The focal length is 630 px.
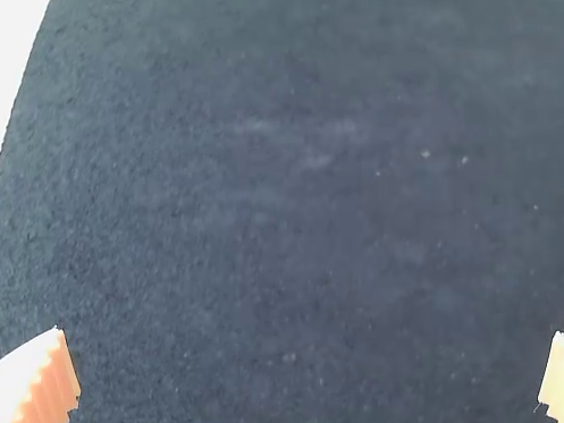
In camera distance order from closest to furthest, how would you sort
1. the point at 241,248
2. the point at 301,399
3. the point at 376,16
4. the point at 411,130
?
the point at 301,399
the point at 241,248
the point at 411,130
the point at 376,16

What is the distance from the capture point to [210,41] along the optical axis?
439mm

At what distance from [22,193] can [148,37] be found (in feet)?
0.49

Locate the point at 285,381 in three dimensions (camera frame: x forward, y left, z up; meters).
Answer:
(0.325, -0.001, -0.090)

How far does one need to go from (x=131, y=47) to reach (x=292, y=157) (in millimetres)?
156

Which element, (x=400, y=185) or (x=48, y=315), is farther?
(x=400, y=185)

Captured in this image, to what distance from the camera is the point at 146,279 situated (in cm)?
35.1

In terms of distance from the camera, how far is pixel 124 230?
14.40 inches

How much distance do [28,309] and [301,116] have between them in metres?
0.21

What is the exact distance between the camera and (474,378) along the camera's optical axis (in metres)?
0.33

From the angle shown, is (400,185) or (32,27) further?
(32,27)

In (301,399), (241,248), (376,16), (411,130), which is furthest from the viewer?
(376,16)

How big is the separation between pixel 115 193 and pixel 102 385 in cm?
12.0

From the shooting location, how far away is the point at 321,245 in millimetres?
363

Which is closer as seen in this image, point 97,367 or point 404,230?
point 97,367

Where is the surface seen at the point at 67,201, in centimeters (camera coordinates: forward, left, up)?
(37.5, 13.6, 0.8)

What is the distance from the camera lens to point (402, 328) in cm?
34.0

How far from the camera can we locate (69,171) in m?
0.39

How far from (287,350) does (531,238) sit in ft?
0.55

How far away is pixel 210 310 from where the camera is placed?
343mm

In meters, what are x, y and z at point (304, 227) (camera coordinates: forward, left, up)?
(0.369, -0.013, -0.009)

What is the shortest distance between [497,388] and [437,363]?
0.127ft

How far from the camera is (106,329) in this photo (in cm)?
33.7
